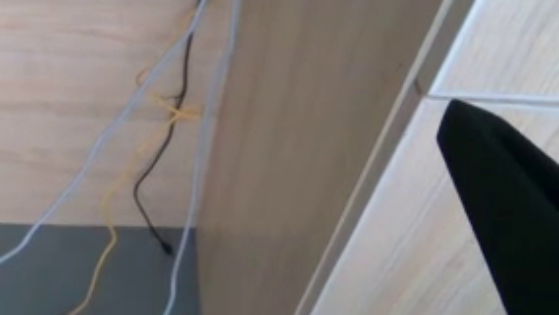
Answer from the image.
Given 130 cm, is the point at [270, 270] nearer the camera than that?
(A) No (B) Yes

(B) Yes

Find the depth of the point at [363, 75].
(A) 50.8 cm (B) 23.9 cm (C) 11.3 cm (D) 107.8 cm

(A) 50.8 cm

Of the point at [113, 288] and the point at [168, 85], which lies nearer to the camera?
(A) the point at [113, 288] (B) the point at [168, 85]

(B) the point at [168, 85]

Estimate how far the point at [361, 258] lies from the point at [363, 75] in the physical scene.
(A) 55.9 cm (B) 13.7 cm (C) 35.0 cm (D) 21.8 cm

(B) 13.7 cm

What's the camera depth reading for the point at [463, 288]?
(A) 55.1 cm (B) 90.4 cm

(A) 55.1 cm

